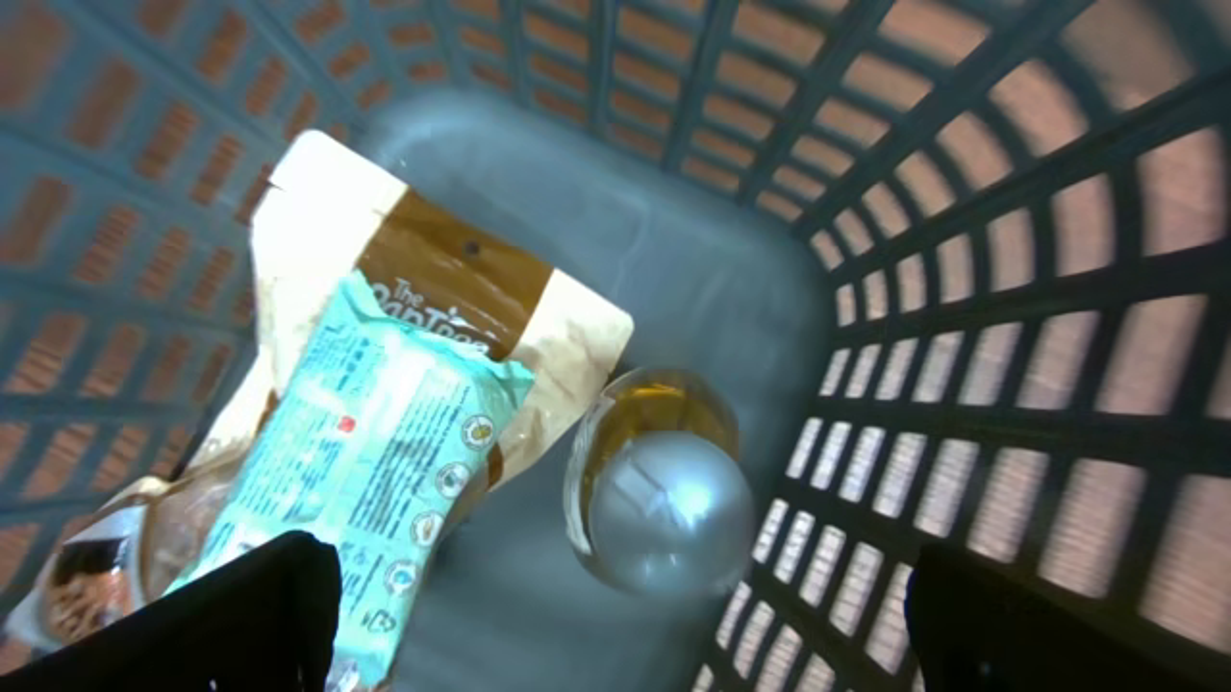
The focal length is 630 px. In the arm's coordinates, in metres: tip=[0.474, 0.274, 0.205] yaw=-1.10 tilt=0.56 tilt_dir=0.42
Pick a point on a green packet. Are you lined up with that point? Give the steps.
Green packet: at (399, 404)
Going straight down, the gripper lands at: (607, 536)
Error right in the image: about -0.073 m
Error up in the image: about 0.025 m
Image right, in the arm's axes = (cos(yaw), sin(yaw)) = (cos(-1.10), sin(-1.10)) = (0.454, -0.891)
Image up, in the arm's axes = (-sin(yaw), cos(yaw)) = (0.891, 0.454)
Move = error right * image right + error up * image up = -0.073 * (0.454, -0.891) + 0.025 * (0.891, 0.454) = (-0.011, 0.076) m
Target = tip + move = (0.474, 0.274) + (-0.011, 0.076) = (0.463, 0.350) m
Distance to move = sqrt((-0.011)^2 + 0.076^2) = 0.077 m
Lined up (within 0.02 m)? 0.077 >= 0.02, so no
